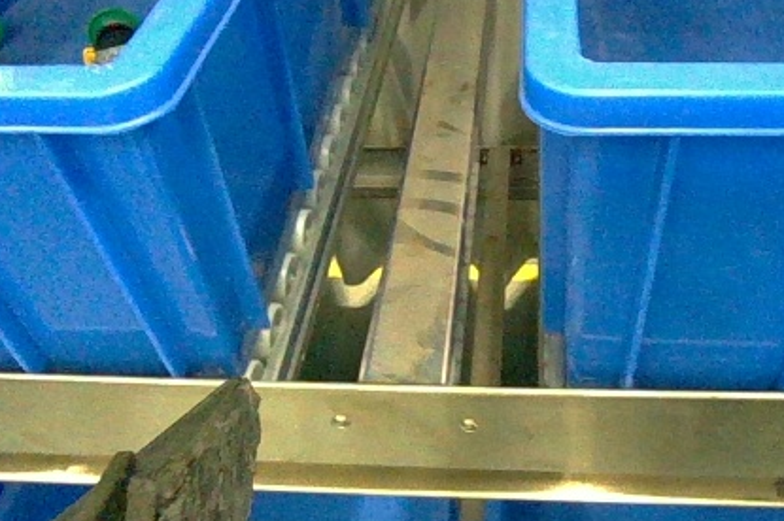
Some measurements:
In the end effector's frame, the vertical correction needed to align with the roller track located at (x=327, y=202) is 4.9 in down.
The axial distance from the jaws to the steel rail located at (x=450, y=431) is 5.9 in.
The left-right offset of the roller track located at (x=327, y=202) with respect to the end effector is 3.7 in left.
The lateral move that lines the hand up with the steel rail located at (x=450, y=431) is 0.9 in left.
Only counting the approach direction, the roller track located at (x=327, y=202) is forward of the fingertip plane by 11.3 in.
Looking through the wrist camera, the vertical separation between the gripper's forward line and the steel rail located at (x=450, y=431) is 6.1 in down.
